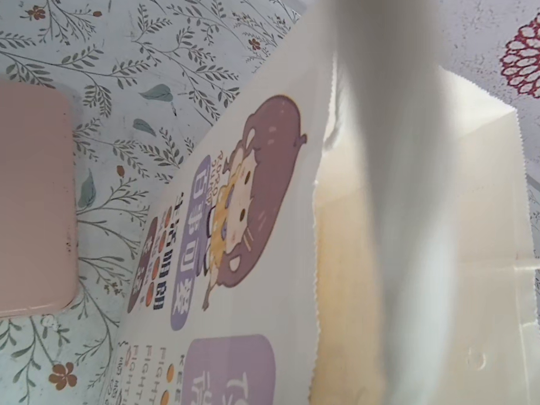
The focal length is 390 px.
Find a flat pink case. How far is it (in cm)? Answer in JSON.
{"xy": [18, 199], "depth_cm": 28.1}
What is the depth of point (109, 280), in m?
0.327
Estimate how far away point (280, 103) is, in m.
0.152
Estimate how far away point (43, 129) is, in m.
0.301
